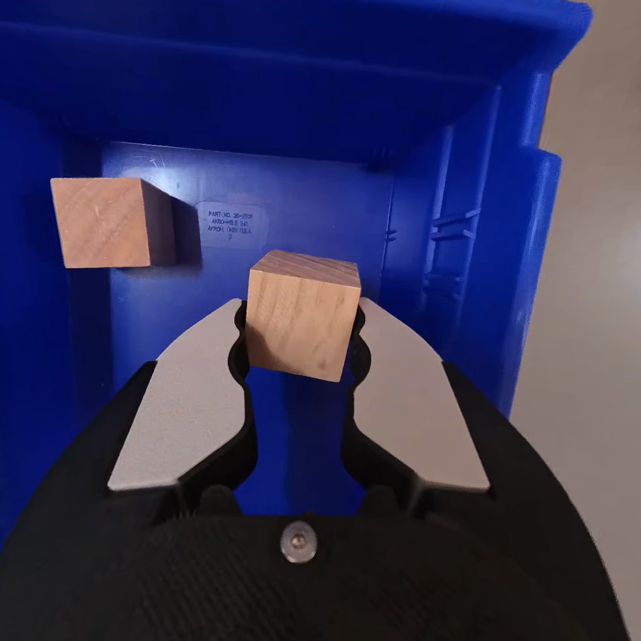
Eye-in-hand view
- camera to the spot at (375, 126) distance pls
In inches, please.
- 5.6 inches
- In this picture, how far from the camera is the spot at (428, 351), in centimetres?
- 9.9 centimetres
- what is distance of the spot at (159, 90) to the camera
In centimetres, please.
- 12.0 centimetres
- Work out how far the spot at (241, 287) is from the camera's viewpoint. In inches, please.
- 7.3 inches
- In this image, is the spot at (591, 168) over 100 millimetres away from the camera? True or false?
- True
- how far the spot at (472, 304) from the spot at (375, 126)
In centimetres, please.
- 8.8 centimetres
